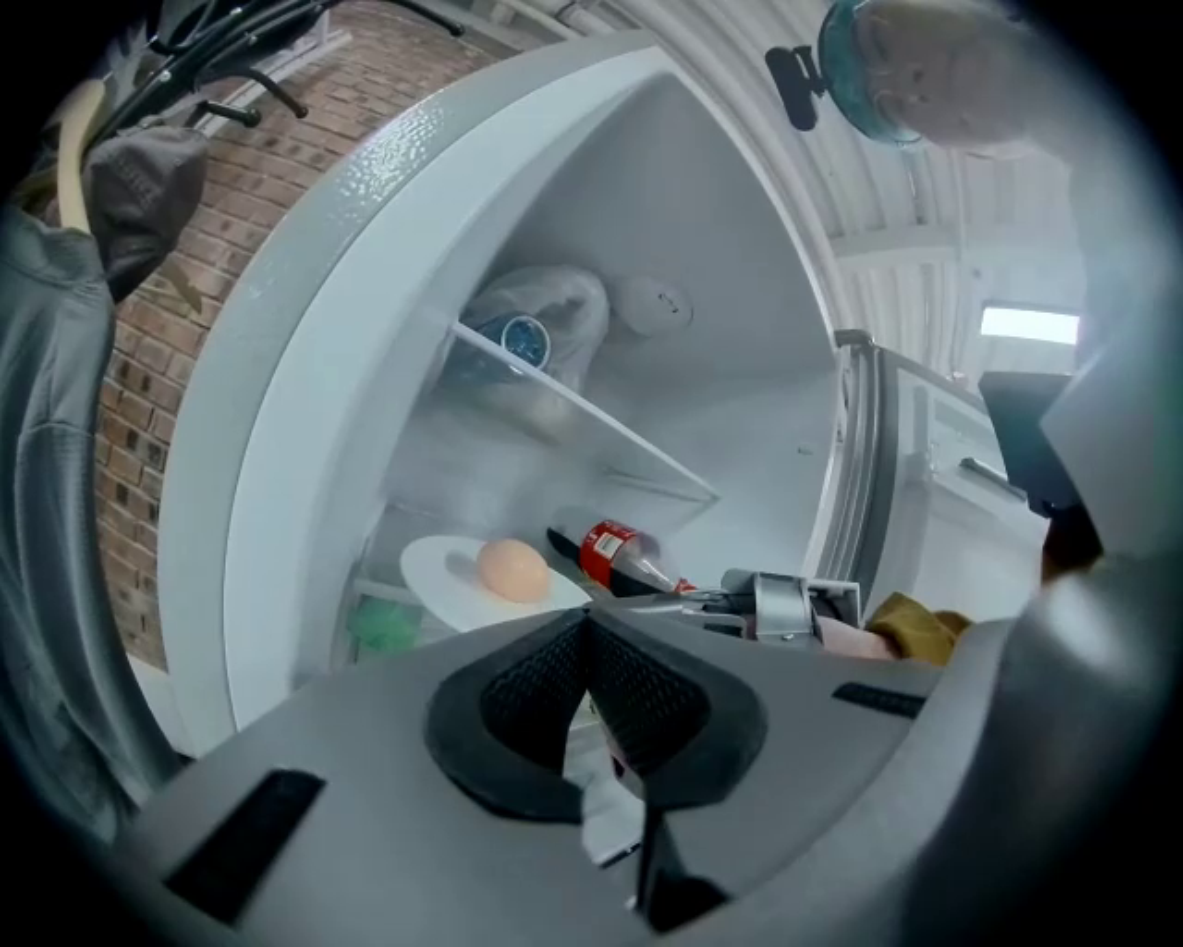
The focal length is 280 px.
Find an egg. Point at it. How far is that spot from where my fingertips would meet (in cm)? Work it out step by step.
Where the fingertips would meet: pixel (609, 602), depth: about 11.0 cm
Egg: pixel (512, 568), depth: about 18.7 cm
Forward = object depth - fingertip depth = 18.7 - 11.0 = 7.7 cm
Right of the fingertips: about -6.2 cm
Down from the fingertips: about 1.3 cm
Straight-line distance = sqrt(forward^2 + right^2 + down^2) = sqrt(7.7^2 + (-6.2)^2 + 1.3^2) = 10.0 cm
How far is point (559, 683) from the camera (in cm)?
8.5
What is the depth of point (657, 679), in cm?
6.8
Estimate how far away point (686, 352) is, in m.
0.429
